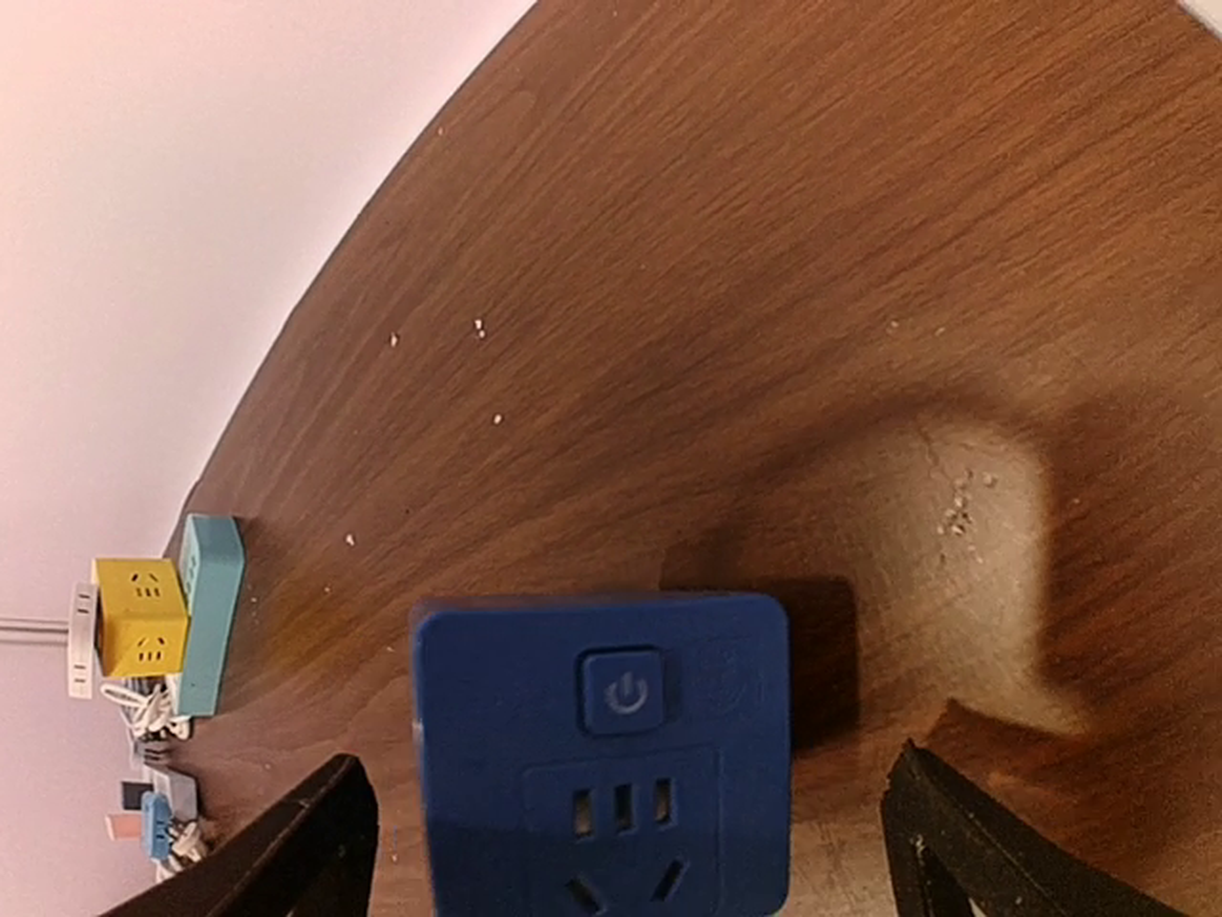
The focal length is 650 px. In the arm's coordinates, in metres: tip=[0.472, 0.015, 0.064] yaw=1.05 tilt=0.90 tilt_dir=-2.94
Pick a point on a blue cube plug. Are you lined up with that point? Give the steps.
Blue cube plug: pixel (602, 744)
Going straight down, the gripper lands at: (631, 801)
Error right in the picture ≈ 0.000 m
Error up in the picture ≈ 0.012 m
Picture right, in the arm's axes = (cos(yaw), sin(yaw)) = (cos(1.05), sin(1.05)) = (0.498, 0.867)
Picture up, in the arm's axes = (-sin(yaw), cos(yaw)) = (-0.867, 0.498)
Move = error right * picture right + error up * picture up = 0.000 * (0.498, 0.867) + 0.012 * (-0.867, 0.498) = (-0.010, 0.006) m
Goal = tip + move = (0.472, 0.015) + (-0.010, 0.006) = (0.462, 0.021) m
Distance to move = sqrt((-0.010)^2 + 0.006^2) = 0.012 m
Lined up (within 0.02 m)? 0.012 < 0.02, so yes
